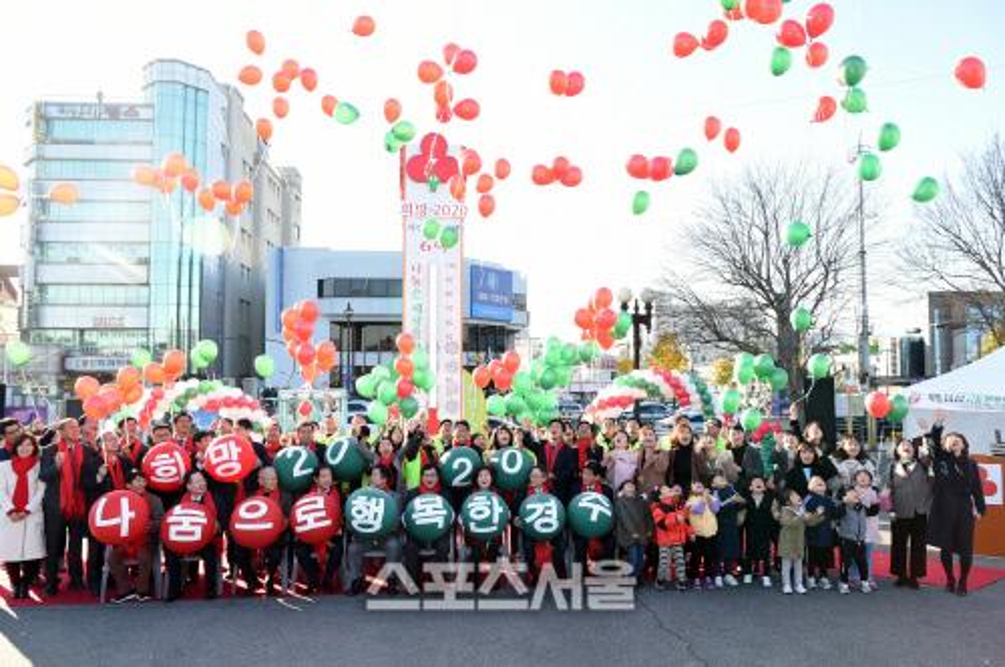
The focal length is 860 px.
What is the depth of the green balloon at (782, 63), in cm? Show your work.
Edges: (779, 46), (779, 76)
Real span ≈ 35.3 cm
Apparent span = 76 − 46 = 30 px
Distance = focal length × real span / apparent span = 860 × 35.3 / 30 = 1011.9 cm
